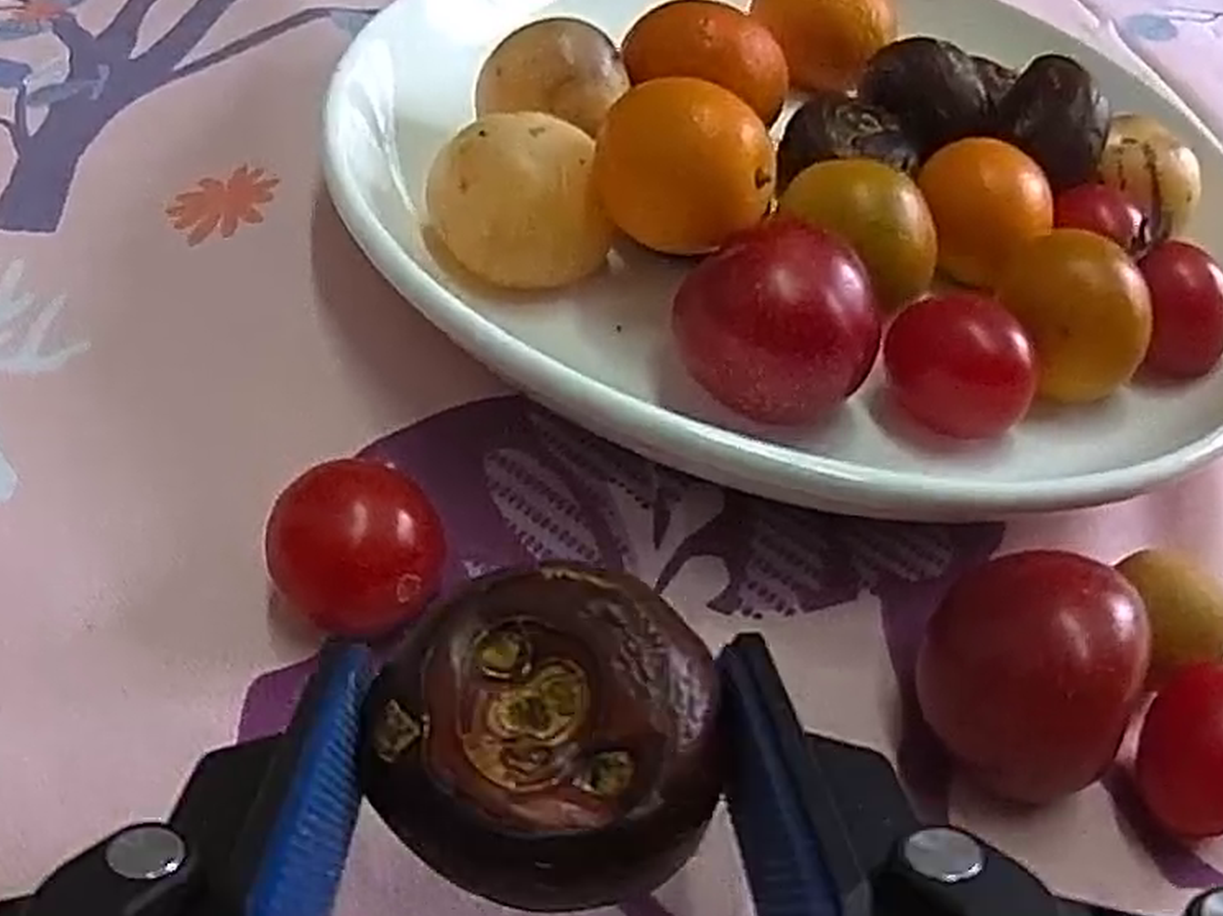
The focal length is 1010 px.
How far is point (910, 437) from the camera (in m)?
0.198
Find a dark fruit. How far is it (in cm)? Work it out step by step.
Position in the image: (540, 729)
Edges: (364, 754), (714, 725)
Size in the image = √((714 - 364)² + (754 - 725)²) = 351 px
Real size ≈ 3.9 cm
Depth = focal length · real size / size in the image = 1010 · 3.9 / 351 = 11.2 cm
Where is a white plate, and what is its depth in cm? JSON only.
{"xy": [394, 71], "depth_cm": 25.5}
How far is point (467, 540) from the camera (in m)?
0.189
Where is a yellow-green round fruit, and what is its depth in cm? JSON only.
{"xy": [1189, 604], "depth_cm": 15.2}
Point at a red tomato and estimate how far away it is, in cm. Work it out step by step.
Position in the image: (350, 537)
Edges: (294, 608), (417, 485)
Size in the image = √((417 - 294)² + (608 - 485)²) = 174 px
Real size ≈ 2.9 cm
Depth = focal length · real size / size in the image = 1010 · 2.9 / 174 = 16.8 cm
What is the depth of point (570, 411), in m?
0.176
